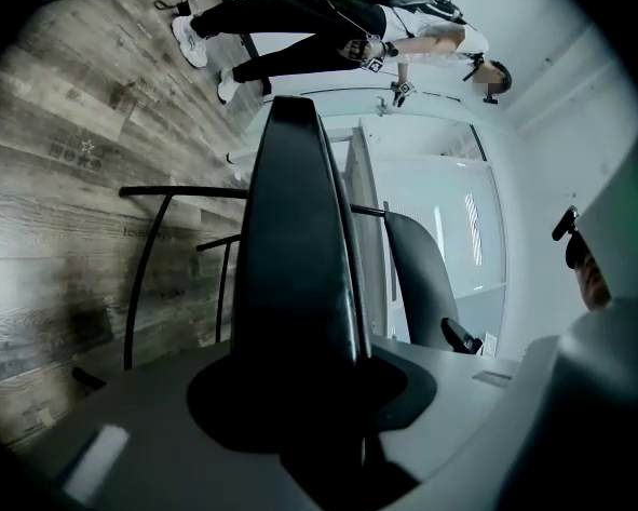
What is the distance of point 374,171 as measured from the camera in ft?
2.19

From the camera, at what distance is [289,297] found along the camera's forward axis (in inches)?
3.19

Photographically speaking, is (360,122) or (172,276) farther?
(360,122)

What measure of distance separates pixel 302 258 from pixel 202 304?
2.154ft

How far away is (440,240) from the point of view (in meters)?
1.23

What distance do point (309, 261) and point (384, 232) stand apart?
652 mm

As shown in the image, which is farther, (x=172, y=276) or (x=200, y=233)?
(x=200, y=233)

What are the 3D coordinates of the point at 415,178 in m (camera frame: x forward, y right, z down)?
(1.231, 0.839, -0.659)

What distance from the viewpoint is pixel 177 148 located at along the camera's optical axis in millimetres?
410

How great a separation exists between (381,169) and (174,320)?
161.3 cm

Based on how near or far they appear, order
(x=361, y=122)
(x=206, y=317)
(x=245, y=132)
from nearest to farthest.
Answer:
(x=206, y=317)
(x=361, y=122)
(x=245, y=132)

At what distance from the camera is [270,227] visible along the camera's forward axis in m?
0.09

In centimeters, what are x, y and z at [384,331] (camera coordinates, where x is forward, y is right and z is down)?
(68.4, 30.4, 34.5)

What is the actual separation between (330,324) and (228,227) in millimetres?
853

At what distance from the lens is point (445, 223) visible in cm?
122.5

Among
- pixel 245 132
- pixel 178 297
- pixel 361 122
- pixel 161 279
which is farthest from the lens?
pixel 245 132

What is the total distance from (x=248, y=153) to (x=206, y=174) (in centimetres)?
26.4

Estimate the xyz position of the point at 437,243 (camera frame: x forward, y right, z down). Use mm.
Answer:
(1230, 1015, -99)

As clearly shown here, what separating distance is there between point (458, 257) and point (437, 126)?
132.3 cm

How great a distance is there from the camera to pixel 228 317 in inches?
26.83

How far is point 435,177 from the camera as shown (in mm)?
1222

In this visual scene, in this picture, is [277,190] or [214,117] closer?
[277,190]

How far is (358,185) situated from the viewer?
0.84 m
